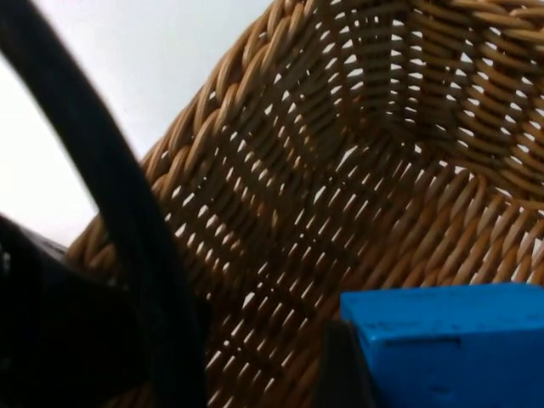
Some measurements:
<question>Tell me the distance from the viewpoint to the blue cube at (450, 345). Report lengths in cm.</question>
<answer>The camera is 9.5 cm from the blue cube at (450, 345).</answer>
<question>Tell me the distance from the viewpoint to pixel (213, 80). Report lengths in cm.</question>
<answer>The camera is 17.6 cm from pixel (213, 80).</answer>
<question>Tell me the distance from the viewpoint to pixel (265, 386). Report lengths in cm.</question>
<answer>The camera is 21.6 cm from pixel (265, 386).</answer>
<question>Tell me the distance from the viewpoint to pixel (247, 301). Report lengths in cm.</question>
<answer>The camera is 23.0 cm from pixel (247, 301).</answer>
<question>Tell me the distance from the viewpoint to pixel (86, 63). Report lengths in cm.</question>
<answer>The camera is 37.7 cm from pixel (86, 63).</answer>
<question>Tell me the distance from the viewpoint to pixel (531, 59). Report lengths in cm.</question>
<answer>The camera is 18.9 cm from pixel (531, 59).</answer>
